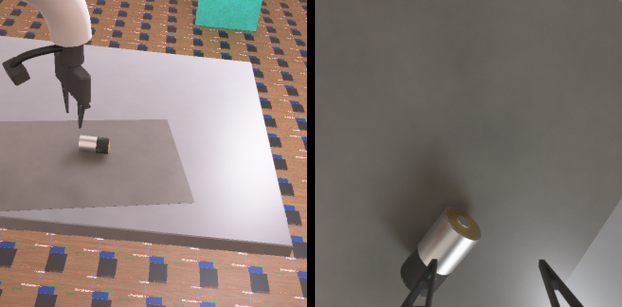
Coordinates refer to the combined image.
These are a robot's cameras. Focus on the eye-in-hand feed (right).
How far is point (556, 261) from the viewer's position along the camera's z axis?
239 millimetres

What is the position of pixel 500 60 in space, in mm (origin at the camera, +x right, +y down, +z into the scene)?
(21, -61, 184)

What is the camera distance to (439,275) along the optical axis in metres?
0.202

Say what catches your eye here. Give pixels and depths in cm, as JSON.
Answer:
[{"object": "battery", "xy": [441, 246], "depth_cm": 19.4}]

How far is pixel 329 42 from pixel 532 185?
0.557 ft

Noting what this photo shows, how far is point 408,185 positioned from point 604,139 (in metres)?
0.147

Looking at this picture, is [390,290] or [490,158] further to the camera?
[390,290]

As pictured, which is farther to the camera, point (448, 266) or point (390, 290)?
point (390, 290)

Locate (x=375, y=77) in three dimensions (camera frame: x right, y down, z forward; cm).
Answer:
(-6.1, -5.1, 18.5)

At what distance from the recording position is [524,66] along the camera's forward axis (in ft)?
0.608

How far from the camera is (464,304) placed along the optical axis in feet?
0.831

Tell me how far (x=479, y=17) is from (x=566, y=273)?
0.214 metres

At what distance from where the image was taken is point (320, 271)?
0.238m

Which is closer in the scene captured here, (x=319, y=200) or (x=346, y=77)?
(x=346, y=77)

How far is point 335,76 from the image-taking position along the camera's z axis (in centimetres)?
18.5

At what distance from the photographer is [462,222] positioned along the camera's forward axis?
0.661 feet

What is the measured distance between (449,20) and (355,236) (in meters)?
0.177

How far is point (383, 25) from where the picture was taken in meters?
0.175
